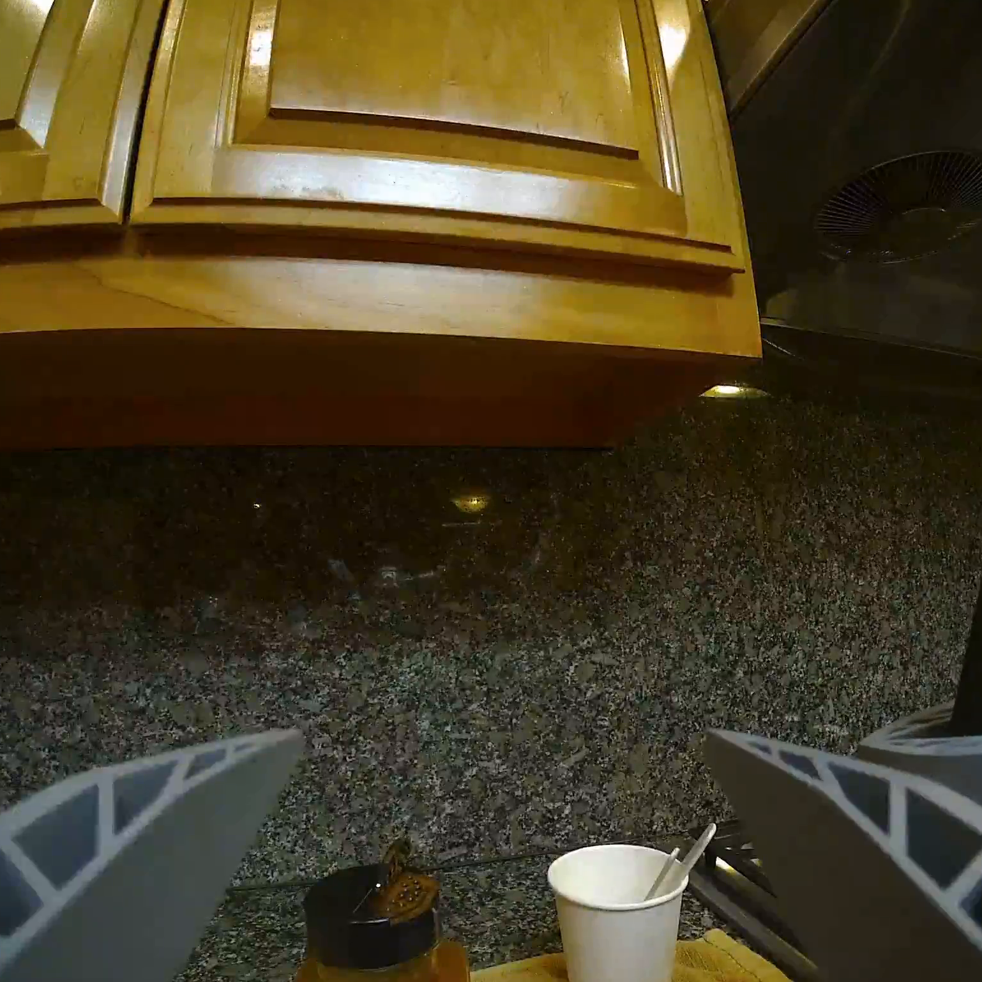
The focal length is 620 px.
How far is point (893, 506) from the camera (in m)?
0.82
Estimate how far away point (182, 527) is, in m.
0.60
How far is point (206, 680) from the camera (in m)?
0.60
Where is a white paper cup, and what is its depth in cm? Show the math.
Location: (617, 945)
Opposite edges: (562, 939), (675, 955)
Size in the image = √((675 − 562)² + (955 − 939)²) = 114 px
Physical size ≈ 6.9 cm
Distance = focal length × physical size ÷ size in the image = 620 × 6.9 ÷ 114 = 37.5 cm
